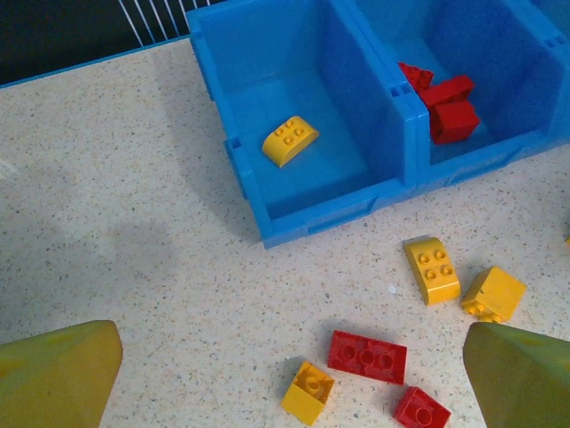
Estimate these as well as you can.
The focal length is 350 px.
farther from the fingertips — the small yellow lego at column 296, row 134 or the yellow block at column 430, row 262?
the small yellow lego
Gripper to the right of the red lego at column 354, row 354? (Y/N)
N
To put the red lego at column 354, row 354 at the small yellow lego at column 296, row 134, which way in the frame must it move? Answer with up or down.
up
